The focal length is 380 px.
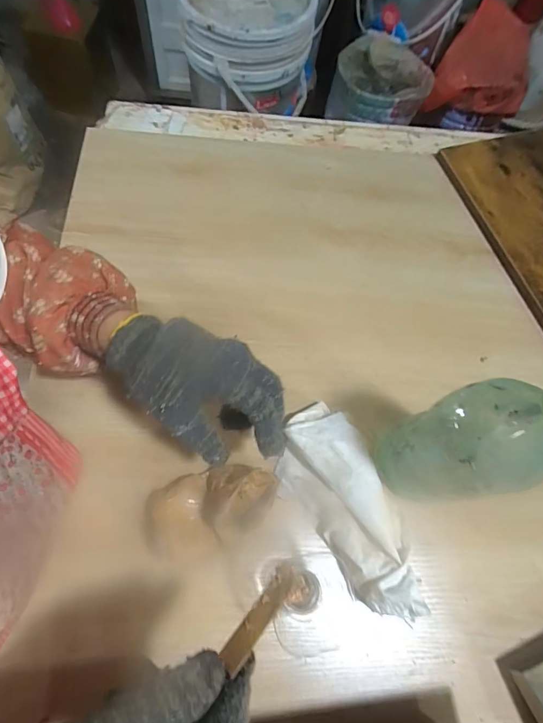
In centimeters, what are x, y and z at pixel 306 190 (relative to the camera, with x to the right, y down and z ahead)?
(4.1, -21.0, 48.8)

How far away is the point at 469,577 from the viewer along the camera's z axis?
344 mm

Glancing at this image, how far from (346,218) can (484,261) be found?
0.174 m

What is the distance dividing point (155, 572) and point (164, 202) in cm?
40.2

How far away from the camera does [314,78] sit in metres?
1.208

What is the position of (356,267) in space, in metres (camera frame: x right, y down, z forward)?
(0.098, -0.108, 0.459)

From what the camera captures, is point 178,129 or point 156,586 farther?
point 178,129

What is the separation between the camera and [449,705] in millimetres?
295

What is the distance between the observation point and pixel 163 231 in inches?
17.63

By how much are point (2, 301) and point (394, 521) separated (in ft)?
1.219

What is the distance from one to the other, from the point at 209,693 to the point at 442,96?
1282mm

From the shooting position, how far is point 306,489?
342 millimetres

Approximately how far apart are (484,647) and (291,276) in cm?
39.8

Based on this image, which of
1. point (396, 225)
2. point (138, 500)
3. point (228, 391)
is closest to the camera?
point (228, 391)

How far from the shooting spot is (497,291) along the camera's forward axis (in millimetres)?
468

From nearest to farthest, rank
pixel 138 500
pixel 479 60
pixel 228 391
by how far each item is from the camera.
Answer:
pixel 228 391, pixel 138 500, pixel 479 60

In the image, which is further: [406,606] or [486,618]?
[486,618]

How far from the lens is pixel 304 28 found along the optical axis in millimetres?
789

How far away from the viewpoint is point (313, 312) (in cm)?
43.1

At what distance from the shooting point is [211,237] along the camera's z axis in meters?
0.452

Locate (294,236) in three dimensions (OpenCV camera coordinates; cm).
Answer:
(2.6, -14.8, 46.8)

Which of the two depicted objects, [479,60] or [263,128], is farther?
[479,60]

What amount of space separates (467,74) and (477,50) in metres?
0.047
